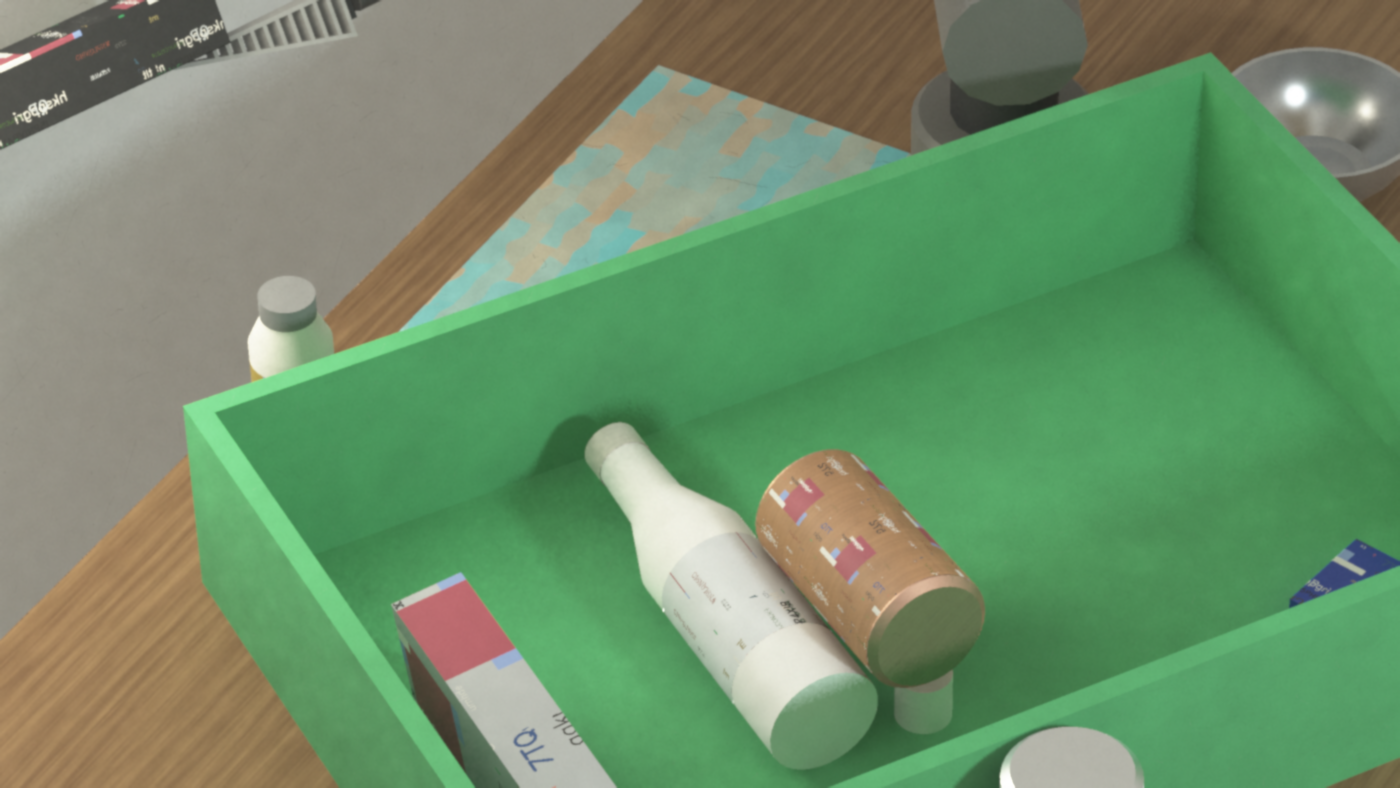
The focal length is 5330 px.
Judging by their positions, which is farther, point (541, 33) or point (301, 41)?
point (541, 33)

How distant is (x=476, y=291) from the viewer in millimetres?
2907

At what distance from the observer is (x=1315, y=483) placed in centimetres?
277.6

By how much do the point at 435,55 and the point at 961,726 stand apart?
34.13 inches

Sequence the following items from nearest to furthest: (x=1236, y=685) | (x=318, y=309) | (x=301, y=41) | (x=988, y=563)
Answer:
(x=1236, y=685)
(x=988, y=563)
(x=301, y=41)
(x=318, y=309)

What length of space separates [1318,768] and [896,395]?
35.6 centimetres

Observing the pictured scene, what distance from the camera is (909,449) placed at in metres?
2.80

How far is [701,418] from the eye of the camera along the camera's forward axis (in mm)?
2823

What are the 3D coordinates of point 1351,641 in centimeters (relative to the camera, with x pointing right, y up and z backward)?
(31.2, -11.8, -255.3)

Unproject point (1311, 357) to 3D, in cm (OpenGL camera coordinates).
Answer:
(32.6, 1.9, -284.5)

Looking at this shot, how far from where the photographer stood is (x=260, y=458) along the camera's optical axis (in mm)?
2689

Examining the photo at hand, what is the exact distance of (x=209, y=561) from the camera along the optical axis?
271.1 centimetres

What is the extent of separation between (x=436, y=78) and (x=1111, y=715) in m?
1.01

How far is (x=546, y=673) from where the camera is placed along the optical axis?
8.787ft

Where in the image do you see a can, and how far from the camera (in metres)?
[870,568], 2.585 metres

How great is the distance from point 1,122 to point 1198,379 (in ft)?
2.13

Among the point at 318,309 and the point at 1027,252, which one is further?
the point at 318,309

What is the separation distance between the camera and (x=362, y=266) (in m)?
3.38
